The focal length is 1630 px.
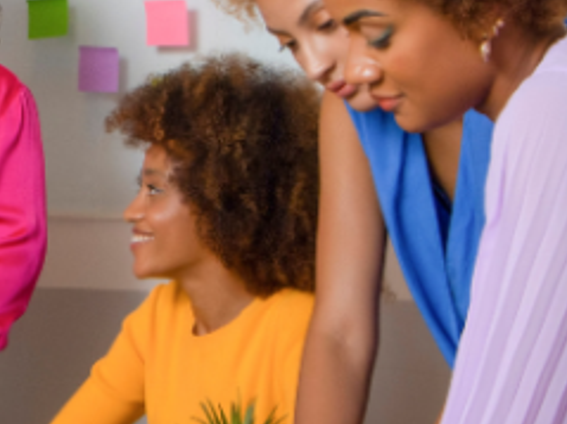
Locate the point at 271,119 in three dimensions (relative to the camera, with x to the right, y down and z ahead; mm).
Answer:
(-20, -144, 2574)

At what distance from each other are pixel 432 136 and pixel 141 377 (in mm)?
779

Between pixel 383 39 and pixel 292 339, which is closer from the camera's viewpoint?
pixel 383 39

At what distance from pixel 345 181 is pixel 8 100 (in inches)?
35.0

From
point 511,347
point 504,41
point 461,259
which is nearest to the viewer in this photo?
point 511,347

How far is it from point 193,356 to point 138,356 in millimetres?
125

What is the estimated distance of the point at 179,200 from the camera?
8.10 feet

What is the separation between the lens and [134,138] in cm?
262

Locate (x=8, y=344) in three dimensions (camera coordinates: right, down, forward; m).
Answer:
(-0.59, 0.29, 3.50)

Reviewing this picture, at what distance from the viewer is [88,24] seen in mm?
3407

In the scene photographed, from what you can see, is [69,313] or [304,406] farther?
[69,313]

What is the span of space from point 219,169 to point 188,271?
0.16 m

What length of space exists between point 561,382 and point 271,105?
144cm

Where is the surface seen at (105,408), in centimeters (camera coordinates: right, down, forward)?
(-27, 30, 250)

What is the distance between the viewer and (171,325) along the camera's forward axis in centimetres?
251

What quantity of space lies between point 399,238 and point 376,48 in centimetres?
57

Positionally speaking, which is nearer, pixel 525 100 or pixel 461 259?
pixel 525 100

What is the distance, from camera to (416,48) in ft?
4.50

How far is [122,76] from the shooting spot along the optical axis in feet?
11.1

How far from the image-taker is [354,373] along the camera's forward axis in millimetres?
1937

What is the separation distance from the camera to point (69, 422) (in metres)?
2.50

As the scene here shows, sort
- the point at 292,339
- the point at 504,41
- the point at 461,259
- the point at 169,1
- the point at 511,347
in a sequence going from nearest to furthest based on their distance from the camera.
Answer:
1. the point at 511,347
2. the point at 504,41
3. the point at 461,259
4. the point at 292,339
5. the point at 169,1

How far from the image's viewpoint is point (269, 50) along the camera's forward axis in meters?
3.24
